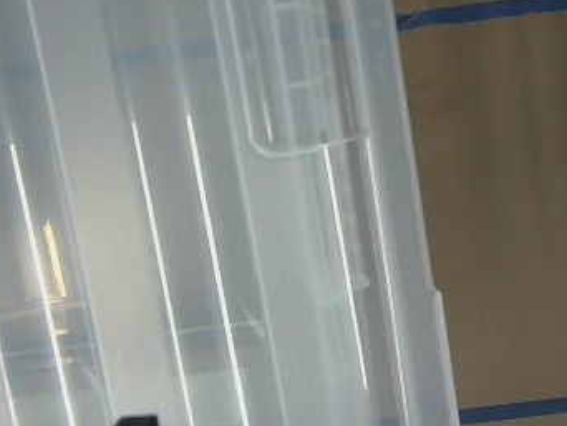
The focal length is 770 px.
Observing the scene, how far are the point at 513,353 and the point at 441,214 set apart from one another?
0.318 ft

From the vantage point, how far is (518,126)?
437 mm

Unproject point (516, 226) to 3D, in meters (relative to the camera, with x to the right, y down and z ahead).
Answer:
(0.137, 0.008, 0.450)

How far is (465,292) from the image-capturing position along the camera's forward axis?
460 millimetres

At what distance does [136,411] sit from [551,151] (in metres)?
0.268

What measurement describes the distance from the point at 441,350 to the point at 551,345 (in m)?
0.186

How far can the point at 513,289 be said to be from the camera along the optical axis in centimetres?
45.8

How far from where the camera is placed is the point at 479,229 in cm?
45.1

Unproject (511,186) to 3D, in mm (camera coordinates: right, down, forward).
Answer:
(133, -15, 445)

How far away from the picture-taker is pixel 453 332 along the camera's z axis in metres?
0.466

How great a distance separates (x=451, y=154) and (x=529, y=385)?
15.0 centimetres

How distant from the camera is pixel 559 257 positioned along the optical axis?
45.2 centimetres

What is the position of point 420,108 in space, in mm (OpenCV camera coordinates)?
(79, -60, 439)

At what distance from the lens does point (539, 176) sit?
17.42 inches

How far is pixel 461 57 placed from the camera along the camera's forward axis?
0.430 meters

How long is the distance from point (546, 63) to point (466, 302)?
0.486ft

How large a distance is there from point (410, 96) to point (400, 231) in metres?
0.158

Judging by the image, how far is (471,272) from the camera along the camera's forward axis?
1.499 ft
